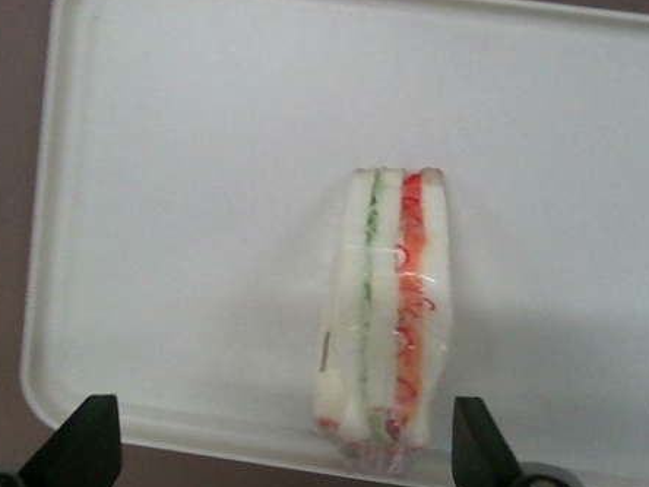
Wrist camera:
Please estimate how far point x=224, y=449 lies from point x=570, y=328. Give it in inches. The distance is about 8.1in.
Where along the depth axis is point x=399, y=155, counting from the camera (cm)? I'd estimate 30.6cm.
